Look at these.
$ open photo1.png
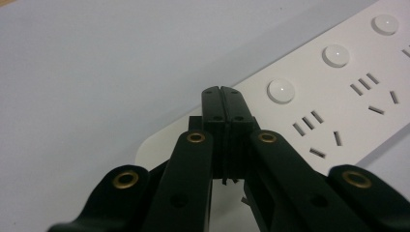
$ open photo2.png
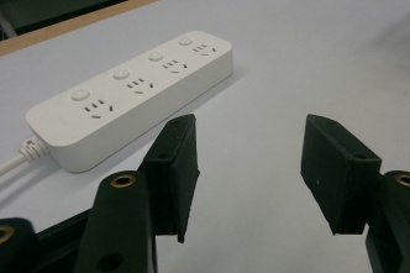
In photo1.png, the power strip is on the right.
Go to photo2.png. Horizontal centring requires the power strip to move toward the right.
